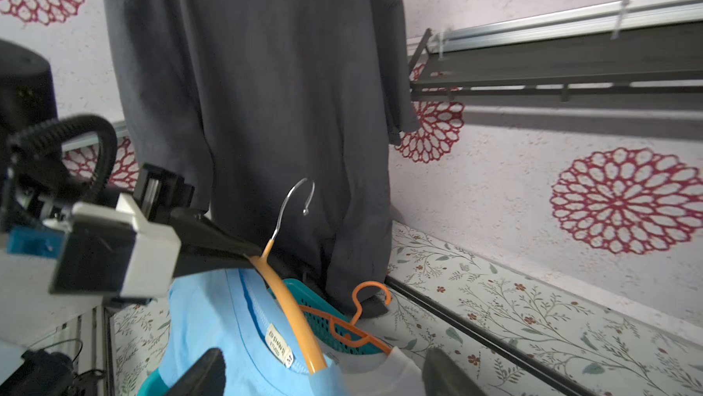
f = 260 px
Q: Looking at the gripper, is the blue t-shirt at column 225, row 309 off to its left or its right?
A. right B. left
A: B
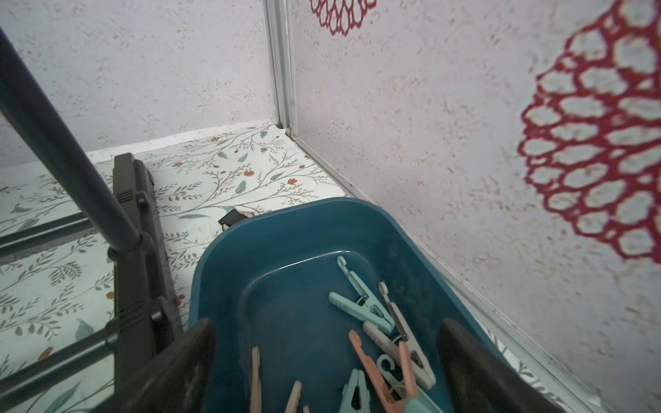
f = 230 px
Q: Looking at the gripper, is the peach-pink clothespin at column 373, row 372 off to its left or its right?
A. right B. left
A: A
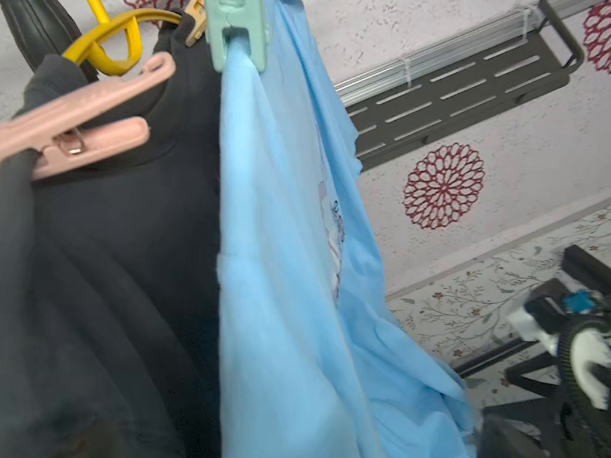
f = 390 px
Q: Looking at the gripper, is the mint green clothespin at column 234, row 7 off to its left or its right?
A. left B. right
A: A
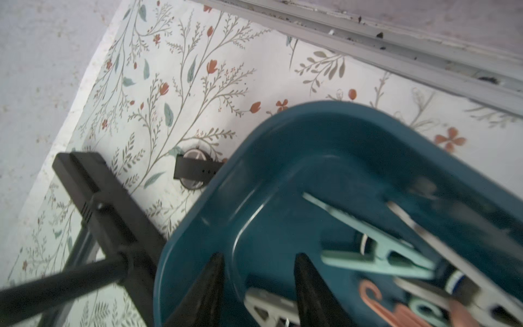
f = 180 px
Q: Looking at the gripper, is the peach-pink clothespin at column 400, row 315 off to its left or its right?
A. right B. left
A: A
